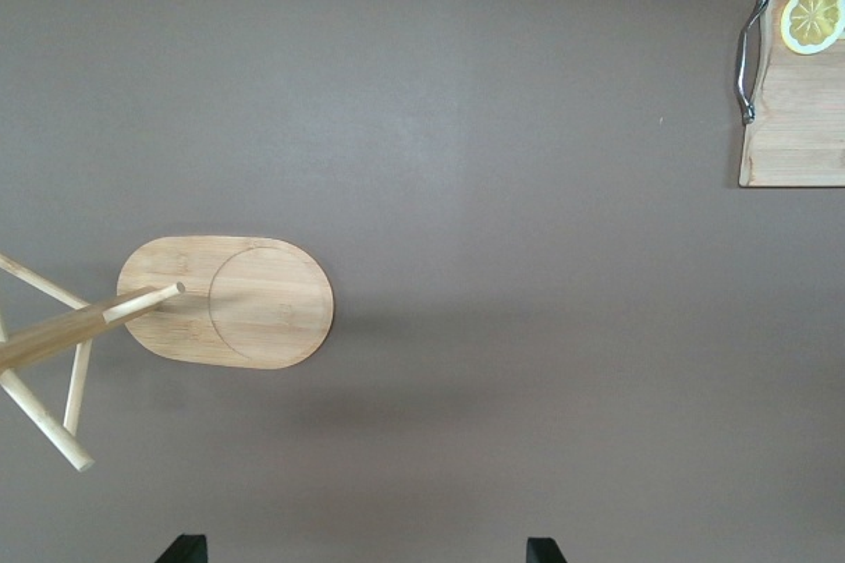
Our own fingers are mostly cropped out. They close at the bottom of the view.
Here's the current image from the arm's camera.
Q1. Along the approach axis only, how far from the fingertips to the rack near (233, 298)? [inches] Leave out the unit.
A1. 16

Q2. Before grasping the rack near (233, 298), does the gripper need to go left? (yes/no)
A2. yes

